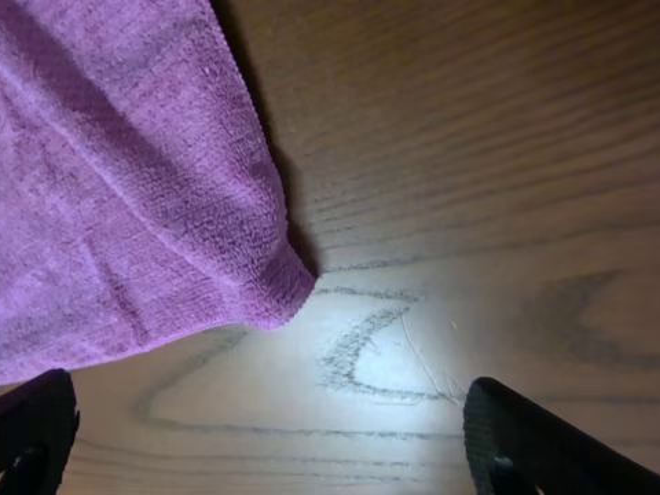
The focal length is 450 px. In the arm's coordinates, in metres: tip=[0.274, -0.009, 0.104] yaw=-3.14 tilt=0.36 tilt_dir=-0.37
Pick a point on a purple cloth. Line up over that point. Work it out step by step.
Purple cloth: at (156, 255)
Spot straight below the gripper: (353, 251)
Offset right in the picture ≈ -0.101 m
Offset up in the picture ≈ -0.013 m
Picture right, in the arm's axes = (cos(yaw), sin(yaw)) = (cos(-3.14), sin(-3.14)) = (-1.000, -0.002)
Picture up, in the arm's axes = (-sin(yaw), cos(yaw)) = (0.002, -1.000)
Move = offset right × picture right + offset up × picture up = -0.101 × (-1.000, -0.002) + (-0.013) × (0.002, -1.000) = (0.101, 0.013) m
New position = tip + move = (0.274, -0.009) + (0.101, 0.013) = (0.375, 0.004) m
Length of the move = √(0.101² + 0.013²) = 0.102 m
Lined up already (within 0.02 m)? 0.102 ≥ 0.02, so no
